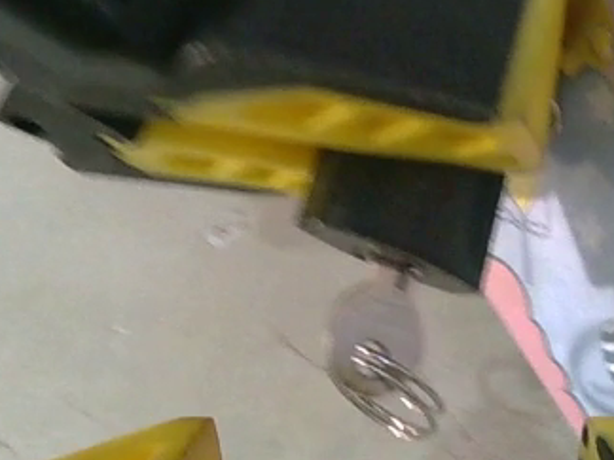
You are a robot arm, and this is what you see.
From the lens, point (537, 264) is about 139 mm away.
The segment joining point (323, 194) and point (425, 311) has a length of 95 mm.
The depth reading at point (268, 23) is 66 mm.
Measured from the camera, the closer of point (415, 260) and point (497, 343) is point (415, 260).
